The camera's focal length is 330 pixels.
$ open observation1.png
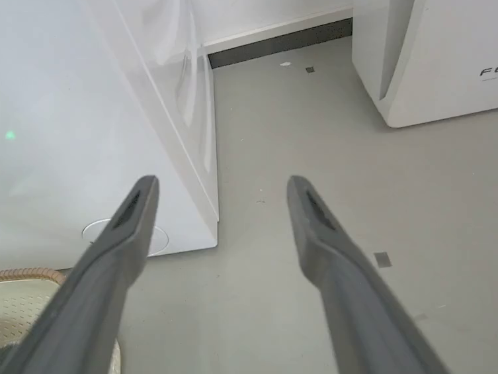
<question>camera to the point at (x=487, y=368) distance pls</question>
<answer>I'd say 14.3 inches.</answer>
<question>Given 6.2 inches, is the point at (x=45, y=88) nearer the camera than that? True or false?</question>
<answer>false</answer>
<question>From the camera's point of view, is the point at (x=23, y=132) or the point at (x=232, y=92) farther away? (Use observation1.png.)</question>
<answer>The point at (x=232, y=92), by depth.</answer>
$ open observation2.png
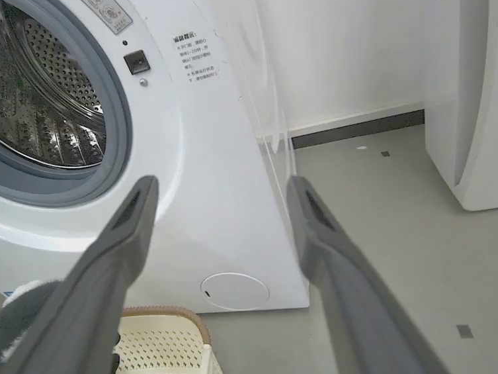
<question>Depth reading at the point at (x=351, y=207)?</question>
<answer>Estimated at 29.3 inches.</answer>
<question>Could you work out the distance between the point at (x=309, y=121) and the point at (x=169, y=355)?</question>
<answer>I'd say 25.8 inches.</answer>
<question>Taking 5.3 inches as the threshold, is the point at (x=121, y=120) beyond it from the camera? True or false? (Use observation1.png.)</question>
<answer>true</answer>
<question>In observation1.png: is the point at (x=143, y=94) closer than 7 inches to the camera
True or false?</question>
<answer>false</answer>
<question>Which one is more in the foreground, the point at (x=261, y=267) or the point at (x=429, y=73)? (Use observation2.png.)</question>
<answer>The closer one is the point at (x=261, y=267).</answer>
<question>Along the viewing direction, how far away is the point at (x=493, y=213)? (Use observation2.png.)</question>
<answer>24.8 inches or so.</answer>
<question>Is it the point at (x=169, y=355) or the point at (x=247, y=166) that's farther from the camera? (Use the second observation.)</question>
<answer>It's the point at (x=169, y=355).</answer>
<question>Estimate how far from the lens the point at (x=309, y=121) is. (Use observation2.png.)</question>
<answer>The point at (x=309, y=121) sits about 35.5 inches away.</answer>
